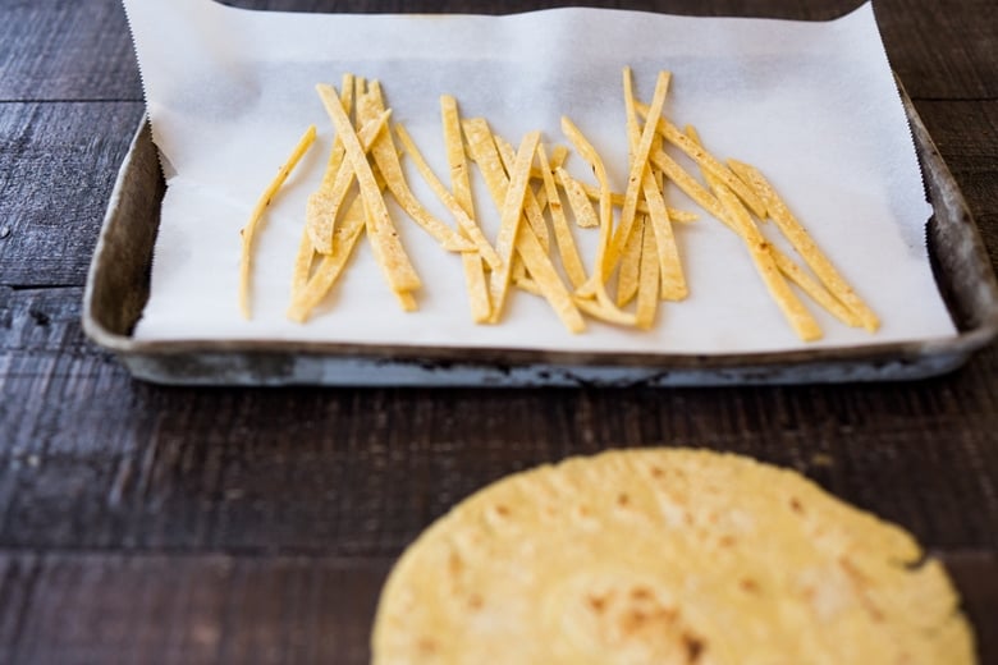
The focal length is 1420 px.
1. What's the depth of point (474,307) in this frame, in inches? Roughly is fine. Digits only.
18
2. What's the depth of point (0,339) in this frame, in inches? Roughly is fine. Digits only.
18
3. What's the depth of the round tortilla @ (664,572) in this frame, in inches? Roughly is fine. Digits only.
16
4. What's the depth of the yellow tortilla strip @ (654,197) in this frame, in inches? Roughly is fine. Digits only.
20
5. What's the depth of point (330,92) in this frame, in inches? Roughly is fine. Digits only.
21
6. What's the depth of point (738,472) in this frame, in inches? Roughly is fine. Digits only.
17
